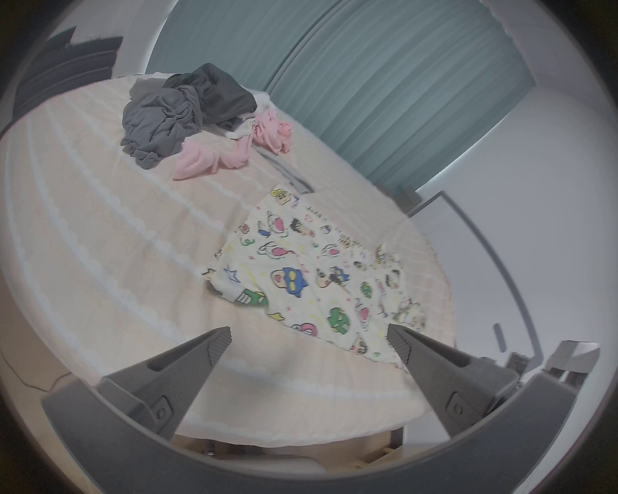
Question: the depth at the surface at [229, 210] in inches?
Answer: Roughly 10.4 inches.

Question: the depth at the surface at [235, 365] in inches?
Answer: Roughly 6.0 inches.

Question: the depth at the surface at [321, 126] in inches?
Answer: Roughly 49.5 inches.

